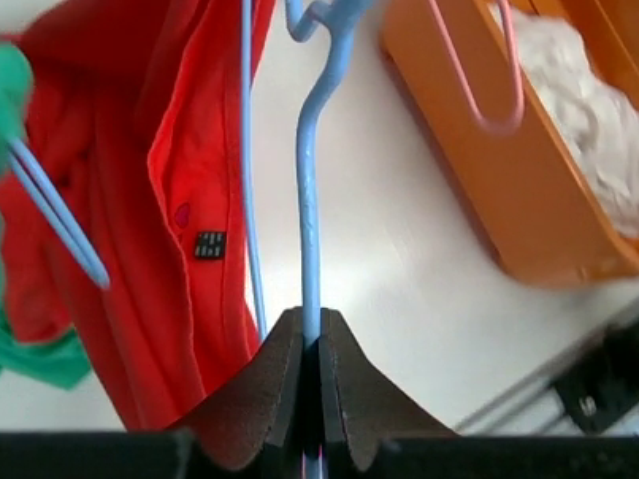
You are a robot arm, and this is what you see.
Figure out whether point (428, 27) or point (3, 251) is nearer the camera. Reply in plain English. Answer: Weighing point (3, 251) against point (428, 27) for camera distance, the nearer is point (3, 251).
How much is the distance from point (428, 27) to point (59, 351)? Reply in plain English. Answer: The direct distance between point (428, 27) and point (59, 351) works out to 0.399 meters.
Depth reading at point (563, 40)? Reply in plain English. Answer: Measured from the camera, point (563, 40) is 0.648 meters away.
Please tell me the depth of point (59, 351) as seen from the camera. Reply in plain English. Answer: In this image, the depth of point (59, 351) is roughly 0.443 meters.
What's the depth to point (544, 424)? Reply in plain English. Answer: The distance from the camera to point (544, 424) is 0.587 meters.
